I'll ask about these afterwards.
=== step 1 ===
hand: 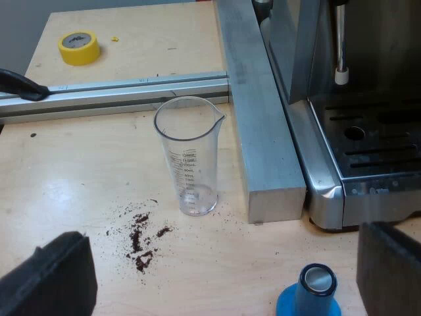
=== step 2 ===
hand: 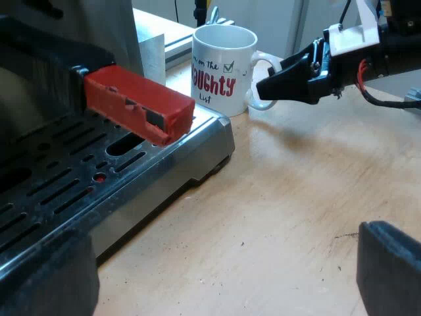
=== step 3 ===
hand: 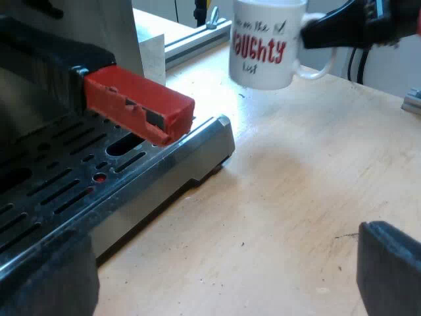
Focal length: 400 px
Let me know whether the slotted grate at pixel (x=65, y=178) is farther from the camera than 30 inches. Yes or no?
No

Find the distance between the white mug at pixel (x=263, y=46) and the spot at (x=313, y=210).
6.9 inches

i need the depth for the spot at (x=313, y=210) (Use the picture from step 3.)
15.8 inches

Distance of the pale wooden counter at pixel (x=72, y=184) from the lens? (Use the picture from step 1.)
16.9 inches

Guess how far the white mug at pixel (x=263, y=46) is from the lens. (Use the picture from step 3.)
16.2 inches

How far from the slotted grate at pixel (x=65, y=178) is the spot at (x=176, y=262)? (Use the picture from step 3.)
4.5 inches

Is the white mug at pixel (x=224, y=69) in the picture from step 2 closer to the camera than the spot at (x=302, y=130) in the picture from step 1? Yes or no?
No

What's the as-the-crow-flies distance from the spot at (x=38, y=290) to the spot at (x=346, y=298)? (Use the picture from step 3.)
11.2 inches

